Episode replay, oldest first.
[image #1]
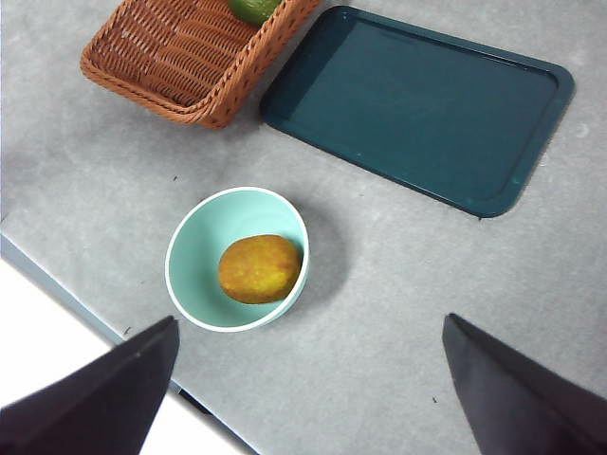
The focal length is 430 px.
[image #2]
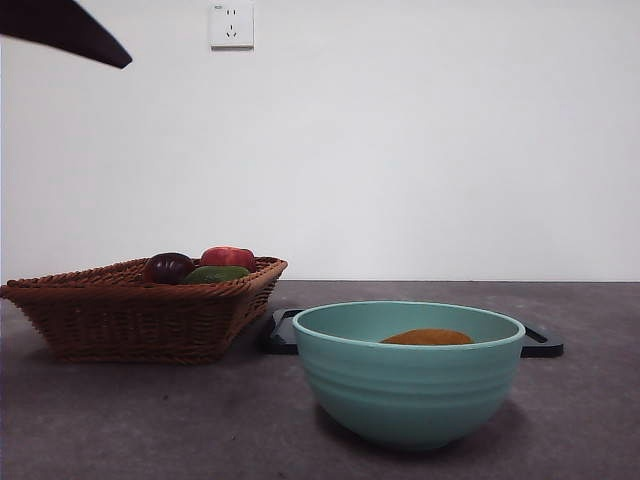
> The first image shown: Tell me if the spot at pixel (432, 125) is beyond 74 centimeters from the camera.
no
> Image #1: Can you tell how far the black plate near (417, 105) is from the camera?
41.2 centimeters
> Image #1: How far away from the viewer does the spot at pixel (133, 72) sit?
49.7 centimeters
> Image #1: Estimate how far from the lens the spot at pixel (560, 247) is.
33.8 centimeters
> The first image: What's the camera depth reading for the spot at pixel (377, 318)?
35.1 centimeters
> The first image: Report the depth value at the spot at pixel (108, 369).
9.0 centimeters
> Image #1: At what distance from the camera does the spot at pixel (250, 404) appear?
34.9 centimeters
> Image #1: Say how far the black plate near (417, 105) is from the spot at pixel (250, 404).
30.8 centimeters
